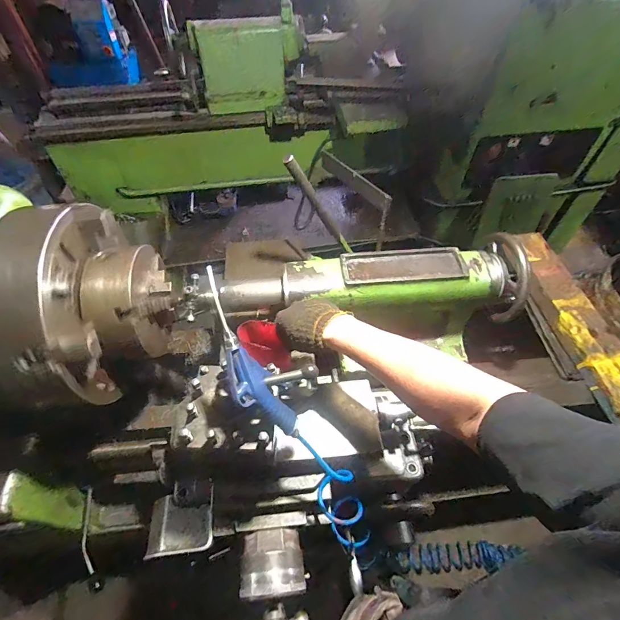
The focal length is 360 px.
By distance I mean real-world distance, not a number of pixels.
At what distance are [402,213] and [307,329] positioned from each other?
5.641 ft

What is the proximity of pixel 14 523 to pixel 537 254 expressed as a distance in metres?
1.48

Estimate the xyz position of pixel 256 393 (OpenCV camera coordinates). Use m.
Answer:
(-0.074, 0.116, 0.492)

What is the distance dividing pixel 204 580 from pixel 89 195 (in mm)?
1674

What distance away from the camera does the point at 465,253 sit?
0.76m

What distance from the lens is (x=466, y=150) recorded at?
63.67 inches

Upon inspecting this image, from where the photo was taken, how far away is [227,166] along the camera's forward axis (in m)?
1.68

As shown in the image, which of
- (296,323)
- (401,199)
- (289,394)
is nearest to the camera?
(296,323)

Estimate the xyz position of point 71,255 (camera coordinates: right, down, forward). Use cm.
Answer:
(-41.7, -9.5, 62.3)

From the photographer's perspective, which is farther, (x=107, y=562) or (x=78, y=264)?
(x=107, y=562)

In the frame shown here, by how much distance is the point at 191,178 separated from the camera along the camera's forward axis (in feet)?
5.57

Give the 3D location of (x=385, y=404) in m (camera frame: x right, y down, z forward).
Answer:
(0.144, 0.180, 0.675)

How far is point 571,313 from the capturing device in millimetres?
946

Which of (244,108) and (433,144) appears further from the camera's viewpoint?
(433,144)

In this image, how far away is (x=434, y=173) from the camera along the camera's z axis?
1826mm

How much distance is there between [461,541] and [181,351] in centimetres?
122.1

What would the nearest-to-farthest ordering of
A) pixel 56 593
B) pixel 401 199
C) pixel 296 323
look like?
pixel 296 323, pixel 56 593, pixel 401 199

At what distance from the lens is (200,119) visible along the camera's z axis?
1.51m

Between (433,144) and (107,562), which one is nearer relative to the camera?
(107,562)

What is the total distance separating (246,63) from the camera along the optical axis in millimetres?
1372

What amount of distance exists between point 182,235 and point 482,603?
2008 mm

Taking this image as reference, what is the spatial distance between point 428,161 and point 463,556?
176.2 cm

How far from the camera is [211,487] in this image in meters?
0.65
